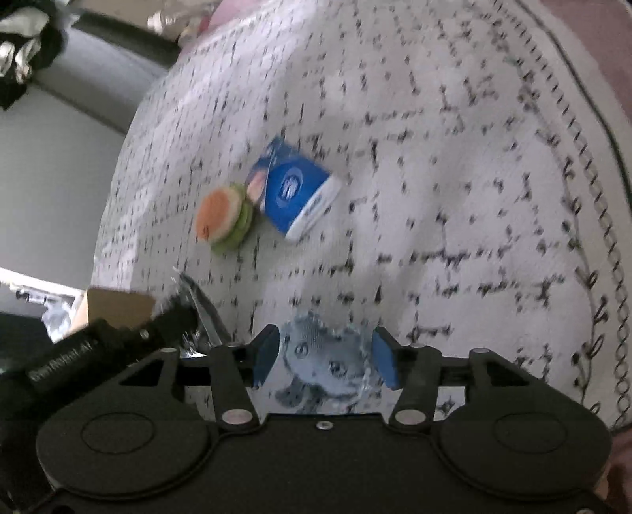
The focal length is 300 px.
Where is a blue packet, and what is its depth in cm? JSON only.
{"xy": [286, 184], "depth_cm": 19.6}
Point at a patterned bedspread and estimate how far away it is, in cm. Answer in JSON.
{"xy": [479, 222], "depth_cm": 15.6}
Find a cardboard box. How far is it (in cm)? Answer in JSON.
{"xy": [128, 309], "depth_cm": 23.3}
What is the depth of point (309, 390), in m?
0.17
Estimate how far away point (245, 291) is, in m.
0.23
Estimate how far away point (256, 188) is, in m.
0.21
